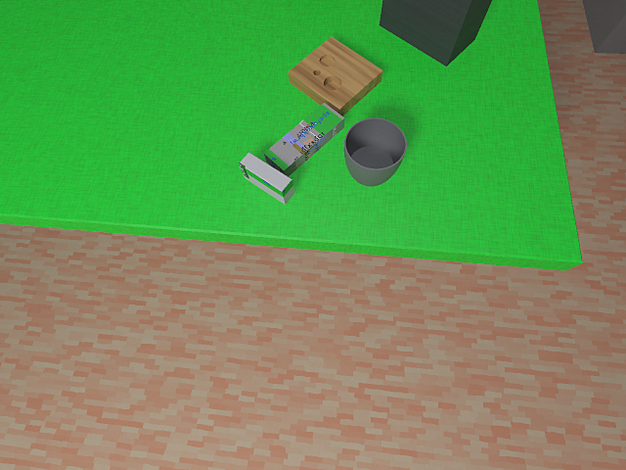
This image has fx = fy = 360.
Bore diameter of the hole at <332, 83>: 2.0 centimetres
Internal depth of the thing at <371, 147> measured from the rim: 3.7 centimetres
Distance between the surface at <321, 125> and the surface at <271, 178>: 8.4 centimetres
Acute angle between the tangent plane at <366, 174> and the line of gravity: 3°
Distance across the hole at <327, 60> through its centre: 1.7 centimetres
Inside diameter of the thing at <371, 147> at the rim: 5.4 centimetres
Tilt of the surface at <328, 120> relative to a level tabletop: 0°
